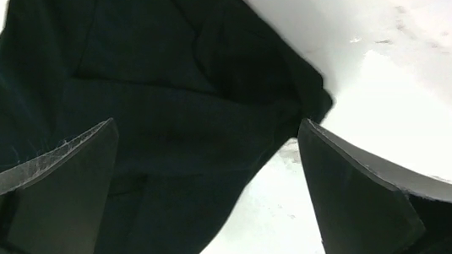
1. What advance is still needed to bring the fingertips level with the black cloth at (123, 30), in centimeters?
about 11.7 centimeters
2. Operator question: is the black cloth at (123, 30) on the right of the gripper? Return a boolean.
false
